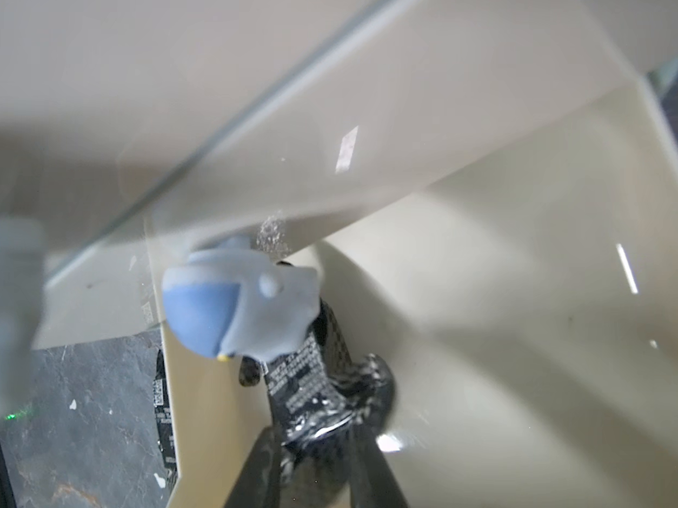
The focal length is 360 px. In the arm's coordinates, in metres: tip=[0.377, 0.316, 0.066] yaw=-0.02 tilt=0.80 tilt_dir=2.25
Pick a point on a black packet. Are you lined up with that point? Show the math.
Black packet: at (305, 386)
Going straight down, the gripper lands at: (387, 391)
Gap right in the picture ≈ -0.028 m
Gap up in the picture ≈ 0.000 m
Picture right, in the arm's axes = (cos(yaw), sin(yaw)) = (cos(-0.02), sin(-0.02)) = (1.000, -0.020)
Picture up, in the arm's axes = (-sin(yaw), cos(yaw)) = (0.020, 1.000)
Move = gap right × picture right + gap up × picture up = -0.028 × (1.000, -0.020) + 0.000 × (0.020, 1.000) = (-0.028, 0.001) m
Goal = tip + move = (0.377, 0.316) + (-0.028, 0.001) = (0.349, 0.317) m
Distance to move = √((-0.028)² + 0.001²) = 0.028 m
Lined up (within 0.02 m)? 0.028 ≥ 0.02, so no
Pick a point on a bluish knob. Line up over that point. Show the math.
Bluish knob: at (228, 306)
Going straight down, the gripper lands at: (387, 391)
Gap right in the picture ≈ 0.003 m
Gap up in the picture ≈ 0.034 m
Picture right, in the arm's axes = (cos(yaw), sin(yaw)) = (cos(-0.02), sin(-0.02)) = (1.000, -0.020)
Picture up, in the arm's axes = (-sin(yaw), cos(yaw)) = (0.020, 1.000)
Move = gap right × picture right + gap up × picture up = 0.003 × (1.000, -0.020) + 0.034 × (0.020, 1.000) = (0.004, 0.034) m
Goal = tip + move = (0.377, 0.316) + (0.004, 0.034) = (0.381, 0.350) m
Distance to move = √(0.004² + 0.034²) = 0.034 m
Lined up before moving (within 0.02 m)? 0.034 ≥ 0.02, so no
